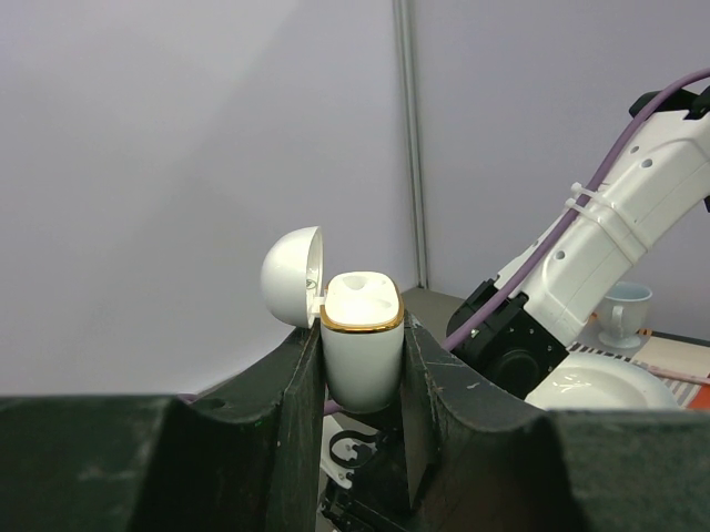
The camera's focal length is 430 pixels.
Under 24cm from the camera, the point at (61, 91)? True or false?
False

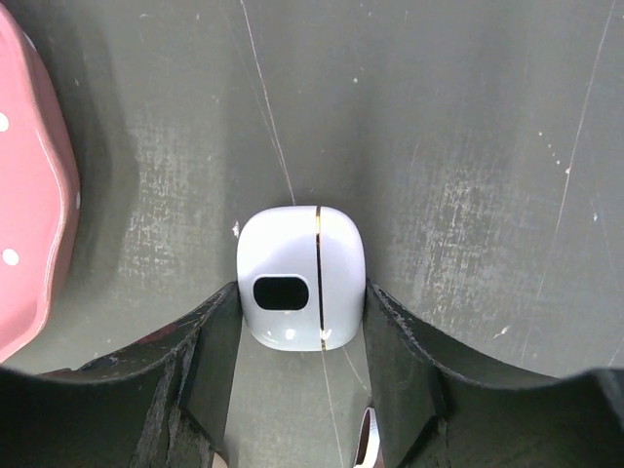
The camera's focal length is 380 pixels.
Under 29cm from the camera, the point at (468, 148)? True or false?
True

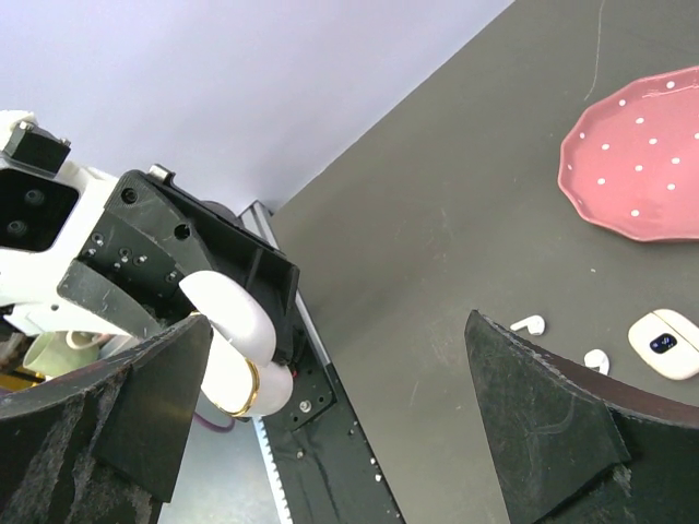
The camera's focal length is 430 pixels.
Under 100cm from the camera, the point at (346, 364)? True or false?
True

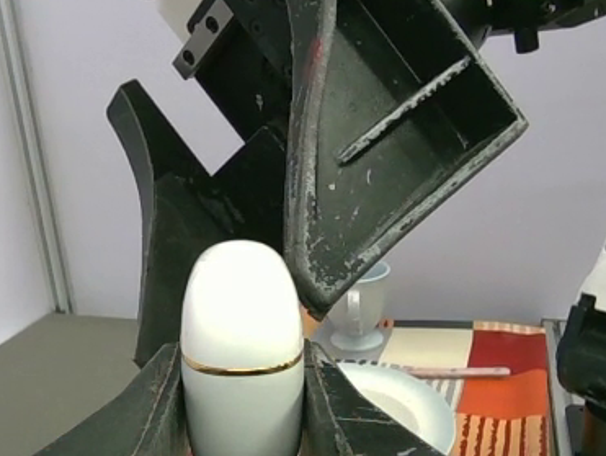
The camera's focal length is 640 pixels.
Under 130cm from the camera, the point at (49, 295)? True or false?
True

